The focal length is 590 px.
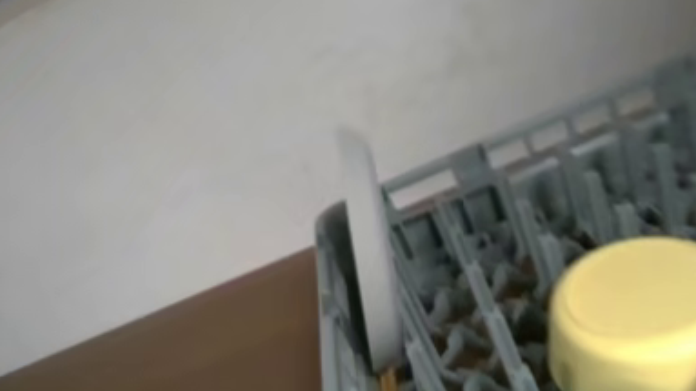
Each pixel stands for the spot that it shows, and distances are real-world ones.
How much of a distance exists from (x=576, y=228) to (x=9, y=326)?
27.45 inches

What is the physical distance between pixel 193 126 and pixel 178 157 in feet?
0.136

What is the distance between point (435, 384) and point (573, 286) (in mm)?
107

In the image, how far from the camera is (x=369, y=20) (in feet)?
2.012

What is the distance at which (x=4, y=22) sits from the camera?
0.594 metres

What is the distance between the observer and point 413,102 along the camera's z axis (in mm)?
653

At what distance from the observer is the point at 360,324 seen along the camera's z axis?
18.53 inches

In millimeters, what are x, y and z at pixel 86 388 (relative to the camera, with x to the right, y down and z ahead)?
(-301, 222, 659)

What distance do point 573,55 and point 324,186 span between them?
305 millimetres

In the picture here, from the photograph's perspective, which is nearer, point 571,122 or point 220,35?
point 571,122

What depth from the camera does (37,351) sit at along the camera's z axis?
77.1 cm

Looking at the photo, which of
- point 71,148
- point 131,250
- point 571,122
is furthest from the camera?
point 131,250

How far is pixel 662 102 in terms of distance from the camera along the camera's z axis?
20.52 inches

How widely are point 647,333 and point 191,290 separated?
0.574 m

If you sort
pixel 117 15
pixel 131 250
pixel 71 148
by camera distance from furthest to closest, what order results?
1. pixel 131 250
2. pixel 71 148
3. pixel 117 15

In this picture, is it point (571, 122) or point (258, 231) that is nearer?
point (571, 122)

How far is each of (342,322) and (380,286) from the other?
66 millimetres

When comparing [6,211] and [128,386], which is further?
[6,211]

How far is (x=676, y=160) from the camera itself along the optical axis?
0.513 m

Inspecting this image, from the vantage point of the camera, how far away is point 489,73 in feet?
2.110

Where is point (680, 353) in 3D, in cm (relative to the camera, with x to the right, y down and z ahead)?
(16.0, 7.6, 28.0)

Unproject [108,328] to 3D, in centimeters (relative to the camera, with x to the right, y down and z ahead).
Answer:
(-31.6, 17.5, 76.1)

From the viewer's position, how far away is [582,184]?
1.722 feet
